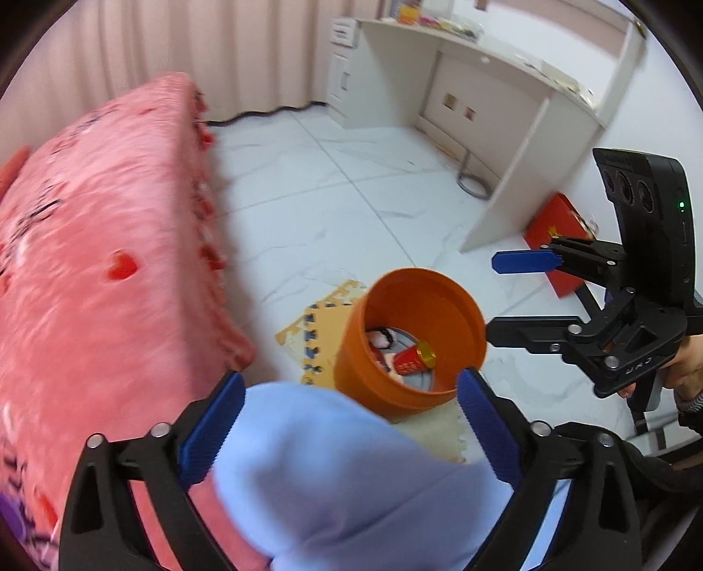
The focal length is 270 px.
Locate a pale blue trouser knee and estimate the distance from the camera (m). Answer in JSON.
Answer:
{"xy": [334, 475], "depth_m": 0.147}

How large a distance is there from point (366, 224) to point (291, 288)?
38.5cm

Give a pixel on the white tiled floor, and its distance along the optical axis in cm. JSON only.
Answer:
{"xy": [334, 185], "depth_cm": 107.4}

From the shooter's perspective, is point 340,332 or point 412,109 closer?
point 340,332

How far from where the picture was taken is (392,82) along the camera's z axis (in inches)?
45.26

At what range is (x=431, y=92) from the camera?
126.1 cm

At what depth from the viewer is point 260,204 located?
3.188 ft

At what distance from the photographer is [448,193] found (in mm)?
1156

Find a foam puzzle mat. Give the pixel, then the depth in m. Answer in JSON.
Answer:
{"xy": [317, 325], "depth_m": 0.690}

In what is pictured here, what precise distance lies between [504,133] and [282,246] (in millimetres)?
1239

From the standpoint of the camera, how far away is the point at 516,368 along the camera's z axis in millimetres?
749

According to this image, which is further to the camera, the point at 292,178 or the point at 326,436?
the point at 292,178

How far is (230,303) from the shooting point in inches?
29.73

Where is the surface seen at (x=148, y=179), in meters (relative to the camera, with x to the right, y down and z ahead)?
(-0.301, -0.186, 0.292)

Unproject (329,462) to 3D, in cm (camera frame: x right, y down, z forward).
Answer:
(-1.3, 10.4, 15.5)

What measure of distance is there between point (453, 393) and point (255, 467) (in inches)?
11.05

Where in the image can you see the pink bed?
(110,264)

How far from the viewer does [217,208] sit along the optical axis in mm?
937

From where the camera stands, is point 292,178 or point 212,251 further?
point 292,178

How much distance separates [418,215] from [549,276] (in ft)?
2.177

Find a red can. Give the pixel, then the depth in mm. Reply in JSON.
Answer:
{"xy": [413, 359], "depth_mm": 590}

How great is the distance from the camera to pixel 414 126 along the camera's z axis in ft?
4.950
